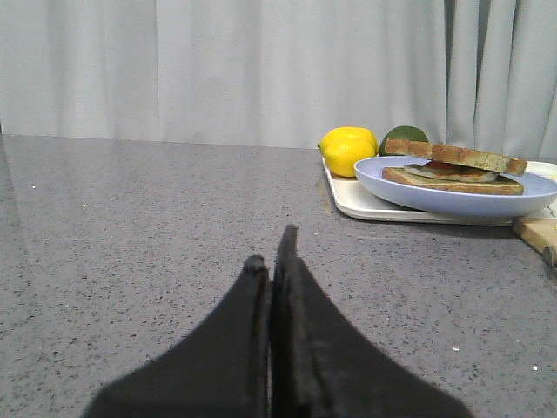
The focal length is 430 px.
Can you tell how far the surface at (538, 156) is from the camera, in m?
roughly 0.805 m
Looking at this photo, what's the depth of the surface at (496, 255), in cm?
roughly 38.9 cm
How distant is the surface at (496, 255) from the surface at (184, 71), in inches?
roughly 22.6 in
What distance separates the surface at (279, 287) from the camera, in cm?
roughly 10.4 cm
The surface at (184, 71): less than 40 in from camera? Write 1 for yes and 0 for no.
1
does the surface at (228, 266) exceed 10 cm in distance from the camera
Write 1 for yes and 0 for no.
1
